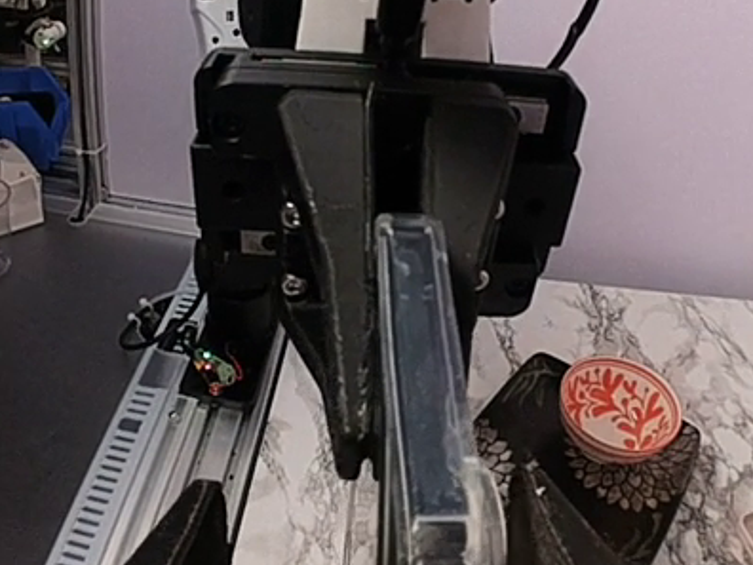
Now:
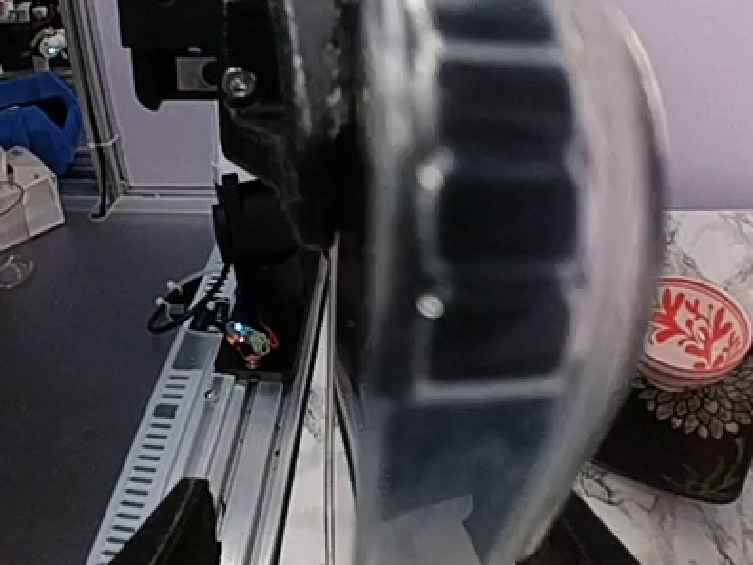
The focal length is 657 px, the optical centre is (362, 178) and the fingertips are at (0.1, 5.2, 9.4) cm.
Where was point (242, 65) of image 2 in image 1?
[296, 273]
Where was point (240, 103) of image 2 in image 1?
[294, 299]
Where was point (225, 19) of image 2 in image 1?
[283, 239]
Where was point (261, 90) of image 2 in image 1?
[309, 292]
